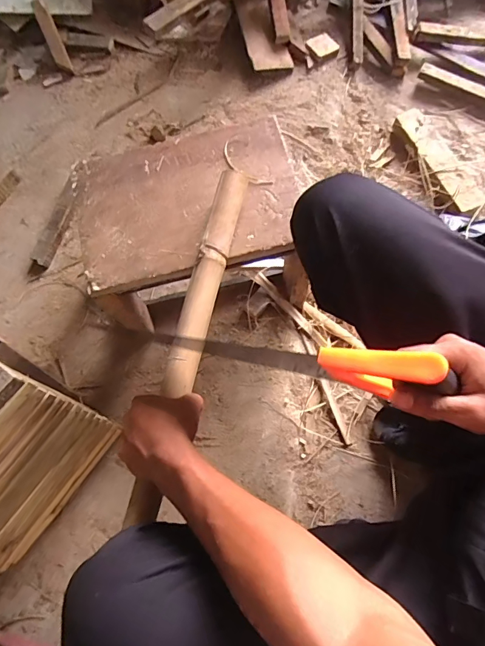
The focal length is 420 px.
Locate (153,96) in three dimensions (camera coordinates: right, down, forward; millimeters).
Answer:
(-201, -511, 981)

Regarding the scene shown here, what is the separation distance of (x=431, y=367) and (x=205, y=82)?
895 millimetres

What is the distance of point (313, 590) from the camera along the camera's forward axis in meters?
0.26

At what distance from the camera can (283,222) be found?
0.59 meters

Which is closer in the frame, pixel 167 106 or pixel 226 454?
pixel 226 454

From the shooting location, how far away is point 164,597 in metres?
0.34

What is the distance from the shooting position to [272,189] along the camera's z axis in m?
0.61

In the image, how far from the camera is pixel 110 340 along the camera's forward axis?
0.79 m

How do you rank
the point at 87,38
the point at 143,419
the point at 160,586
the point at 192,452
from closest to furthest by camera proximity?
the point at 160,586 < the point at 192,452 < the point at 143,419 < the point at 87,38

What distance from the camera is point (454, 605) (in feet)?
1.06

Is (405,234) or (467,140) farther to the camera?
(467,140)

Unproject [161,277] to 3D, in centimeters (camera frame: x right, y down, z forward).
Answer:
(-11.1, -6.1, 58.2)

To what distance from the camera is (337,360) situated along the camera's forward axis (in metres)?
0.35

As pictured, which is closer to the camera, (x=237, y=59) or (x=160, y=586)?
(x=160, y=586)

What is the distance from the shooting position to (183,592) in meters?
0.34

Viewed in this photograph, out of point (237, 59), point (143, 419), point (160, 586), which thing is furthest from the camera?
point (237, 59)

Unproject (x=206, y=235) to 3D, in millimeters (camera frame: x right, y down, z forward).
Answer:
(-47, -111, 547)

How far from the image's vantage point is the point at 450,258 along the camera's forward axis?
427 millimetres

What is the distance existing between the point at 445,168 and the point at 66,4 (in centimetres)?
95.6

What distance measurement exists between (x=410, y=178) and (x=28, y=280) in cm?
79.2

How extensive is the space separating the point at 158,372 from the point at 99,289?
0.23 meters

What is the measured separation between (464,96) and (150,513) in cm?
102.8

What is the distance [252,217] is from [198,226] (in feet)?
0.25
